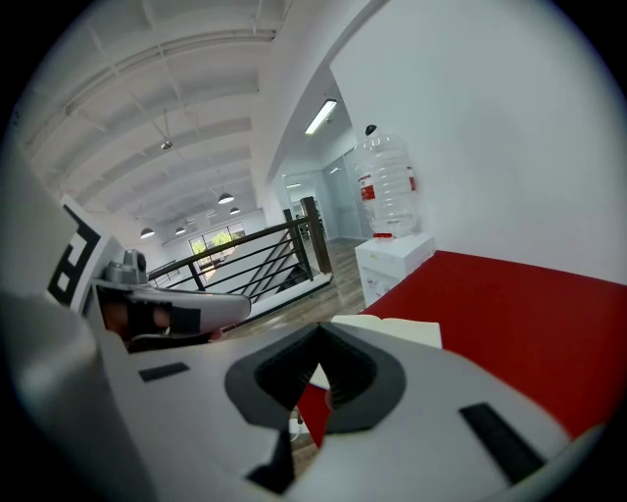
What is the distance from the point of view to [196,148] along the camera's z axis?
2.812 meters

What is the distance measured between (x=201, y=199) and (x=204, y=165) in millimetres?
1479

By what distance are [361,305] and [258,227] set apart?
4.767m

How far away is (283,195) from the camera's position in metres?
4.056

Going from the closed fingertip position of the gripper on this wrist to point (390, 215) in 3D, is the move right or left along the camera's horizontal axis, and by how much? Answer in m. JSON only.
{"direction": "right", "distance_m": 0.317}

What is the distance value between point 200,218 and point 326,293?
572.7 cm

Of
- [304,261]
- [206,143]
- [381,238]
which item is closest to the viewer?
[381,238]

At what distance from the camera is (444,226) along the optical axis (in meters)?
0.551

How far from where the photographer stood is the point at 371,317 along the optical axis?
1.236ft

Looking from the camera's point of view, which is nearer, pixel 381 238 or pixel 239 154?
pixel 381 238

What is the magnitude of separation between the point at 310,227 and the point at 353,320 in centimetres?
180.2

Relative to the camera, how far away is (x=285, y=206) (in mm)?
4104

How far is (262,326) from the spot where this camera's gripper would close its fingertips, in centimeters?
187.9

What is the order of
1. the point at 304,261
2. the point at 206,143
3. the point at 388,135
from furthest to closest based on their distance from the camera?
the point at 206,143 → the point at 304,261 → the point at 388,135

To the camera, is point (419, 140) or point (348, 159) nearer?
point (419, 140)

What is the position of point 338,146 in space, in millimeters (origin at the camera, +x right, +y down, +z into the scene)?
(577, -2908, 3593)

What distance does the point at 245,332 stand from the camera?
1.585m

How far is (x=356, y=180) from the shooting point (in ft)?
11.820

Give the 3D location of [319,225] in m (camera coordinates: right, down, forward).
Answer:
(0.031, -0.376, 2.109)

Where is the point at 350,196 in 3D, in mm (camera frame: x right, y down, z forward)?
(925, -1550, 4008)

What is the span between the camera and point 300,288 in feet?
7.066

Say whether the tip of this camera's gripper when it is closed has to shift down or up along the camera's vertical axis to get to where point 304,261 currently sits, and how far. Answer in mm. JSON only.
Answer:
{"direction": "down", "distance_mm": 95}

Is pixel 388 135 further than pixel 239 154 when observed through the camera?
No

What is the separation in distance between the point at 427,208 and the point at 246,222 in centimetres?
570.8

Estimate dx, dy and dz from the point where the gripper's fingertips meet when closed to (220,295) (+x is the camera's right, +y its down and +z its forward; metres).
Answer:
(-0.076, -0.015, 0.004)

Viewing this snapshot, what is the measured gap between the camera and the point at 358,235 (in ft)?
14.097

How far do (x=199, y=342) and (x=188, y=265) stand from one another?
6.469ft
